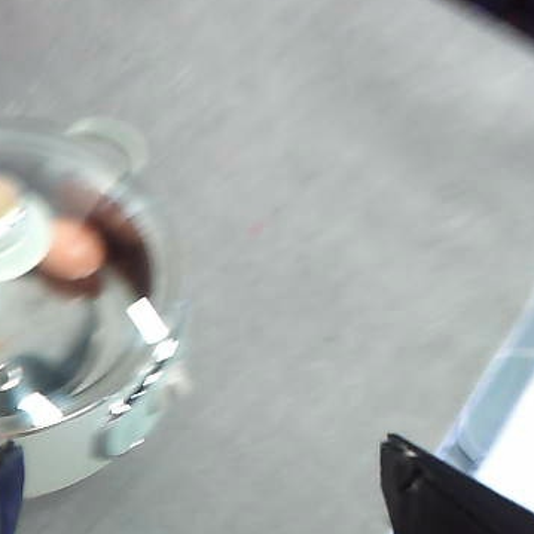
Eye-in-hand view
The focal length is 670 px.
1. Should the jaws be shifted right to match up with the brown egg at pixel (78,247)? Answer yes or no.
No.
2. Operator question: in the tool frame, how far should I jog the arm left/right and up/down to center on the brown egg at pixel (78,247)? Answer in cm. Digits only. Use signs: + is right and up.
-9.6, -5.5
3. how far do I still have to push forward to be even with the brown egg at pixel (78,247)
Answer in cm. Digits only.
39.2
